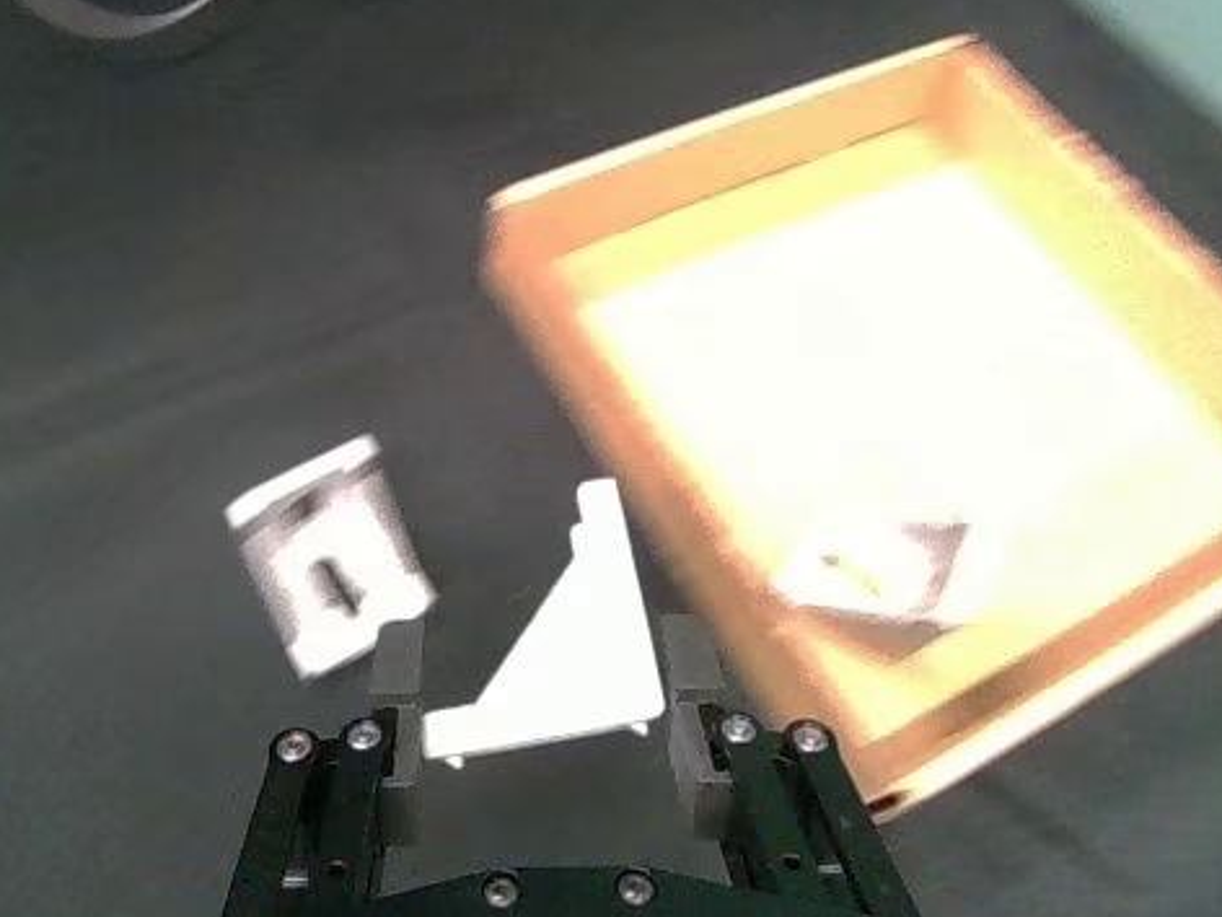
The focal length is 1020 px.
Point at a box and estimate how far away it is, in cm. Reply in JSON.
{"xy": [871, 288], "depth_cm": 36.0}
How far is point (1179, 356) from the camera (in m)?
0.34
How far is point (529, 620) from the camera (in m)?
0.28
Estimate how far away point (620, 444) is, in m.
0.30
